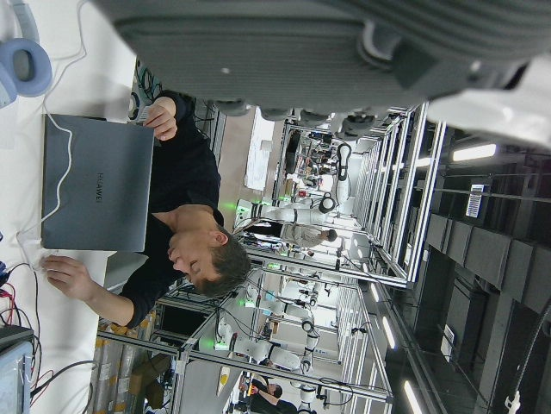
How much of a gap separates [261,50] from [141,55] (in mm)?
31

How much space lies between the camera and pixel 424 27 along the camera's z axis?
0.073 m

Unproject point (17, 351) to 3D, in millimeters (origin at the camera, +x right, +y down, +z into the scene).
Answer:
(-513, 289, 785)

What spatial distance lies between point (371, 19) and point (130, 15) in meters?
0.052

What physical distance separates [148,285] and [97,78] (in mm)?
556

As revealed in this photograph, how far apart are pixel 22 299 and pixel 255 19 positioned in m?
1.008

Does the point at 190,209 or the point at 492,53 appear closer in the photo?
the point at 492,53

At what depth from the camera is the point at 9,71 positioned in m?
0.716

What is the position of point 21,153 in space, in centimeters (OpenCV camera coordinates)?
(-52.4, -10.7, 81.7)

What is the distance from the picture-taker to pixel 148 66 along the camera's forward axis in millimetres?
105

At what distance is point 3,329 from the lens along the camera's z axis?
809 millimetres

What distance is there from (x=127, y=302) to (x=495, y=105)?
3.509 feet

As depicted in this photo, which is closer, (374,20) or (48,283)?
(374,20)

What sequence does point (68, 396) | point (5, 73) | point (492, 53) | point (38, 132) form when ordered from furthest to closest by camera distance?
point (68, 396), point (38, 132), point (5, 73), point (492, 53)

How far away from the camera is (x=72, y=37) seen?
34.57 inches

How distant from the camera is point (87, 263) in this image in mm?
1034

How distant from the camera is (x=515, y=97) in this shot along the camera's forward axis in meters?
0.093

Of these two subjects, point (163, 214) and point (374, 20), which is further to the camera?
point (163, 214)

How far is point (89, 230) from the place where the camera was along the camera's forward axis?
0.911 m

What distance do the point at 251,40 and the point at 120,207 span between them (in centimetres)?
91.0

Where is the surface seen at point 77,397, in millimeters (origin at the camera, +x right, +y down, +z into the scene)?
(-543, 523, 1083)

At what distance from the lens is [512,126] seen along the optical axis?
0.104 m

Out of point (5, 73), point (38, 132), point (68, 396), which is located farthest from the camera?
point (68, 396)
